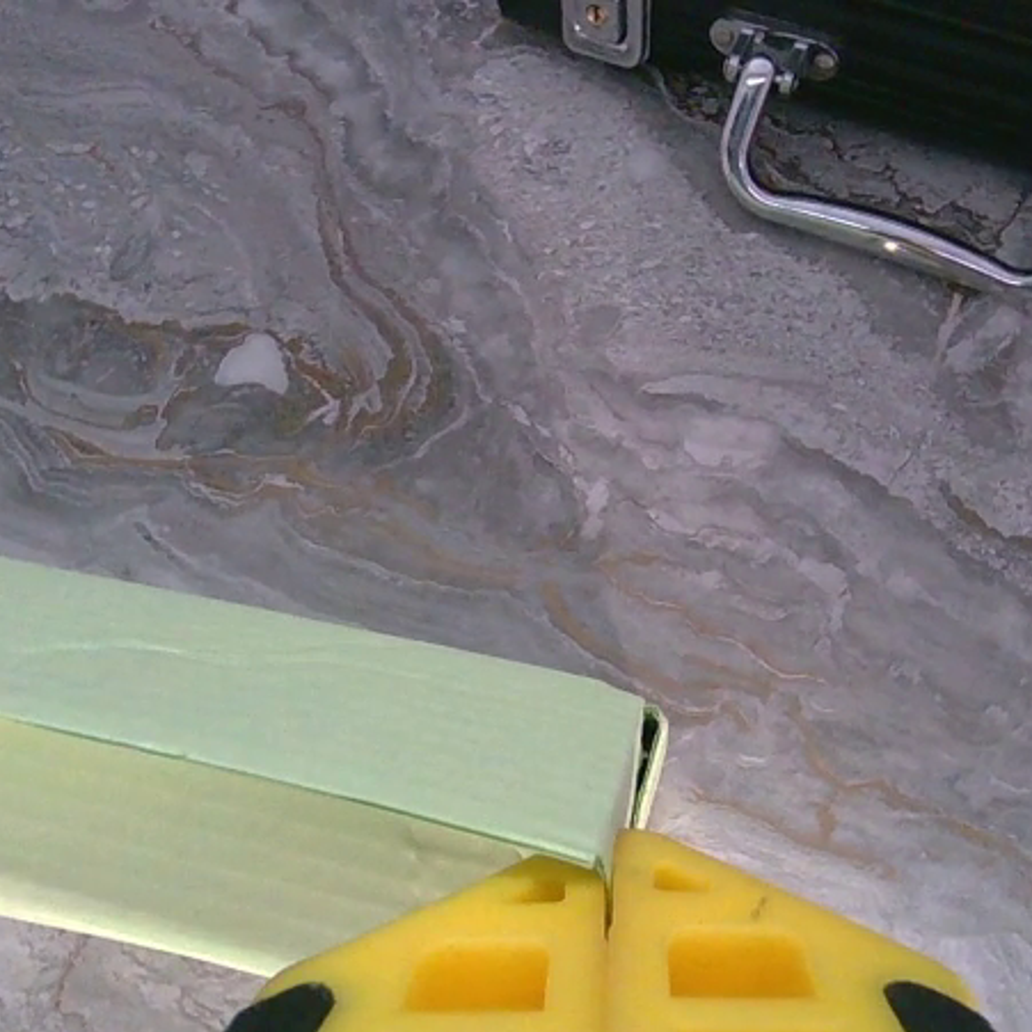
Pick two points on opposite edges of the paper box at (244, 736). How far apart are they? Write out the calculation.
True span ≈ 4.2 cm
Edge pixels: (198, 958), (270, 613)
Span in the image = √((270 − 198)² + (958 − 613)²) = 352 px
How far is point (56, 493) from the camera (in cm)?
24.1
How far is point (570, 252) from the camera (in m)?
0.255
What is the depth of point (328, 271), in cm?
25.8
